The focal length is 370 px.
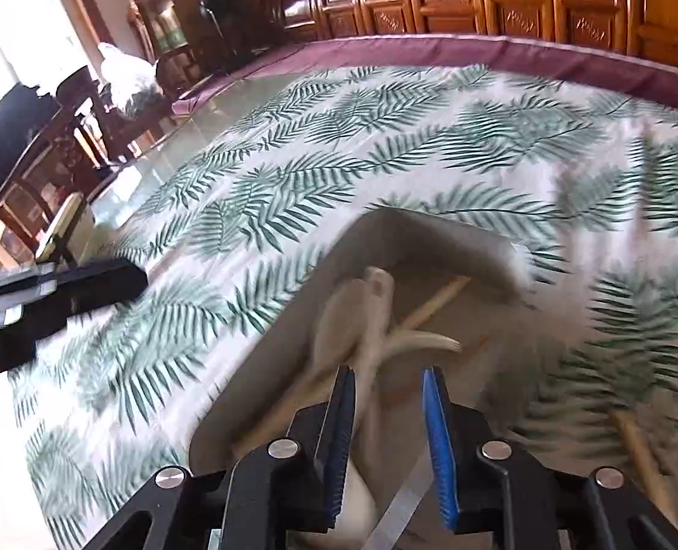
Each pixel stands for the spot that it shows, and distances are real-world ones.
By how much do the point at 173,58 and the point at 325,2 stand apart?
70.3cm

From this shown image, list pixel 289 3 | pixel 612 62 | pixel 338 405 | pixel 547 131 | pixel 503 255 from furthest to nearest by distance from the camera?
1. pixel 289 3
2. pixel 612 62
3. pixel 547 131
4. pixel 503 255
5. pixel 338 405

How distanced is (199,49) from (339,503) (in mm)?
1835

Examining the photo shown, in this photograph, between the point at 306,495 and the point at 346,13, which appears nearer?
the point at 306,495

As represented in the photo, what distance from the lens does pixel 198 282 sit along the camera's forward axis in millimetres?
354

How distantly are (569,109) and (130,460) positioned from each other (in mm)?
583

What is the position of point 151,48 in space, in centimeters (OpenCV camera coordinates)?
(-92.6, -106.4, 137.6)

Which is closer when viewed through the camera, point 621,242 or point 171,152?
point 621,242

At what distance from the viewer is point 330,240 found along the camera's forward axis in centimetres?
32.7

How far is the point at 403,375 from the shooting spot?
22.5 cm

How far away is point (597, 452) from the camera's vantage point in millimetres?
152

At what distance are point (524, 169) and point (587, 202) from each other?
71mm

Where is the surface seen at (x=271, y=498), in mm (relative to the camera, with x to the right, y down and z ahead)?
(-14, 43, 63)

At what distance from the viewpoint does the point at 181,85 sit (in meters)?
1.42

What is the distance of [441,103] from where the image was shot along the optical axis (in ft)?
1.43

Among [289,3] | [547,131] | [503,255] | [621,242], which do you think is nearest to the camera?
[503,255]

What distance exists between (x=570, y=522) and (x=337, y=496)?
0.166 feet

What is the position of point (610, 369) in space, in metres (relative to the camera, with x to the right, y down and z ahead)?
(0.163, 0.057, 0.177)

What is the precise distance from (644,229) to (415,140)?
0.26 meters

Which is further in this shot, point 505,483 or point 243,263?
point 243,263

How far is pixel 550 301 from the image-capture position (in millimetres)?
221

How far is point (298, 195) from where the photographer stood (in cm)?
38.1

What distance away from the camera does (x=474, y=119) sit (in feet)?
1.28
